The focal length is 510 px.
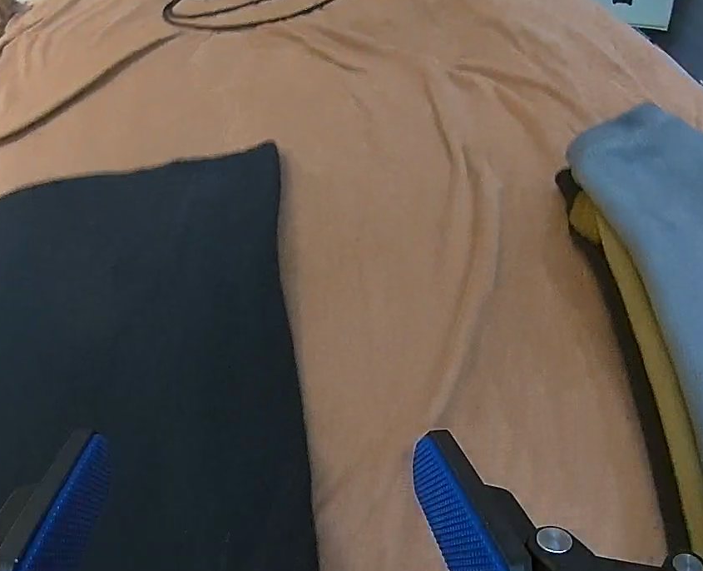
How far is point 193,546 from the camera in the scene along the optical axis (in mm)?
204

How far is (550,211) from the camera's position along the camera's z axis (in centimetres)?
31.2

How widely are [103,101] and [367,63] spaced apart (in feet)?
0.80

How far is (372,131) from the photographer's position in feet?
1.22

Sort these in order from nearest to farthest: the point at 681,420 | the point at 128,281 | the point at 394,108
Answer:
the point at 681,420
the point at 128,281
the point at 394,108

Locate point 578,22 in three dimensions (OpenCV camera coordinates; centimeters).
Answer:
(23.2, -25.4, 44.3)

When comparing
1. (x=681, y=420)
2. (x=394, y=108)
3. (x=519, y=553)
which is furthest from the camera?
(x=394, y=108)

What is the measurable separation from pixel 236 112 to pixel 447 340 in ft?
0.84

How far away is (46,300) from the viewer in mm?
290

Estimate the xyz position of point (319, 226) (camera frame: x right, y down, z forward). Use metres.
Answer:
(-0.018, -0.035, 0.315)

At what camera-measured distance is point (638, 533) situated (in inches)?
7.71

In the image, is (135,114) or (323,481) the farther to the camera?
(135,114)

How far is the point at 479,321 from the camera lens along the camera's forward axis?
0.27 meters

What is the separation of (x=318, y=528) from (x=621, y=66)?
44.7 cm

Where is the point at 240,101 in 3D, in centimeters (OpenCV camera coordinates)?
(-8.6, -15.0, 40.9)

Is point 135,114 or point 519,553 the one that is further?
point 135,114

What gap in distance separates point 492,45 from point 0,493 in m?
0.49

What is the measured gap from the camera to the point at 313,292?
285 mm

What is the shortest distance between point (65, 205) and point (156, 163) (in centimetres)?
7.5

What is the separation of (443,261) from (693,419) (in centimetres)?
15.9

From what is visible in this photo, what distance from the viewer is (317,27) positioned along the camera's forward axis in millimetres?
463

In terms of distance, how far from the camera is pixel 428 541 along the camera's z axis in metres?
0.20

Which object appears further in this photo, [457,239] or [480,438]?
[457,239]
